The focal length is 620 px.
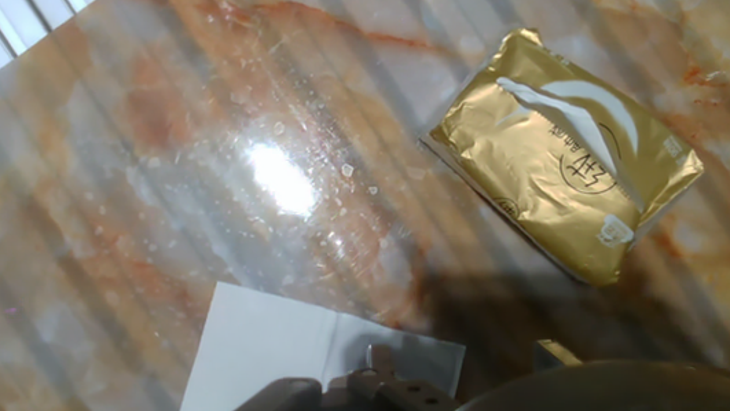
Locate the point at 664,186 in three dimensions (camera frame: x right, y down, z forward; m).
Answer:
(0.168, -0.011, 0.353)

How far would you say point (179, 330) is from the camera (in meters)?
0.388

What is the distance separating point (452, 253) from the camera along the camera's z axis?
0.397 m

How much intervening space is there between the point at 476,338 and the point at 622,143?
0.147 m

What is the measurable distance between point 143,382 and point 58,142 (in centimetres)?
16.0

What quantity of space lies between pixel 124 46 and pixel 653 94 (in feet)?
1.111

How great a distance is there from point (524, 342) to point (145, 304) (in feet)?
0.790

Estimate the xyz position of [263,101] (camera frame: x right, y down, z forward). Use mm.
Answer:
(-65, -66, 395)

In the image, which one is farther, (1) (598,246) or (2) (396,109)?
(2) (396,109)

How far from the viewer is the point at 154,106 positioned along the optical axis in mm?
392

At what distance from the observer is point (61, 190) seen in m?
0.388

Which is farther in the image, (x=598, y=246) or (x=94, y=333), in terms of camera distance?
(x=94, y=333)

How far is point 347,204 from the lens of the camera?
39.5 centimetres

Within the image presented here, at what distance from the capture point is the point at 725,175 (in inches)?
15.94

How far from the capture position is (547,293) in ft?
1.306

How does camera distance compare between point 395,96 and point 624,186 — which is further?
point 395,96

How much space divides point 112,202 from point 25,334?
97 millimetres

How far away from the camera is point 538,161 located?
346 millimetres

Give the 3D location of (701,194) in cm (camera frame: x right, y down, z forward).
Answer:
(21.6, -0.7, 40.4)

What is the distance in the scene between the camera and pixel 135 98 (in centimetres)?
39.2

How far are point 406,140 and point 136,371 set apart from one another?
0.222 meters
